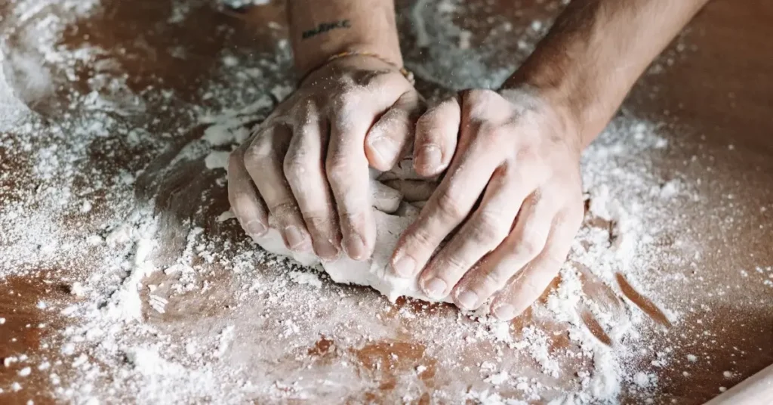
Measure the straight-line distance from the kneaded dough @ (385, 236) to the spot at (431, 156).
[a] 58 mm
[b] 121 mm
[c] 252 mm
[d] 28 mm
[a]
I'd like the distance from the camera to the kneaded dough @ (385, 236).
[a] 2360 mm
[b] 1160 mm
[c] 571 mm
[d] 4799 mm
[c]
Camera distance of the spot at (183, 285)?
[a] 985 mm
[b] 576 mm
[b]
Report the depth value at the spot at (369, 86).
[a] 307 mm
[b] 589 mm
[b]
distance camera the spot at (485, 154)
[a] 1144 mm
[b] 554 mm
[b]
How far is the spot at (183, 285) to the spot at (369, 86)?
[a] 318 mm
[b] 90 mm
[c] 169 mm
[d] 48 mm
[c]
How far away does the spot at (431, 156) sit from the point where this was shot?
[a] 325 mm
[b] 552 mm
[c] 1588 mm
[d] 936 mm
[b]
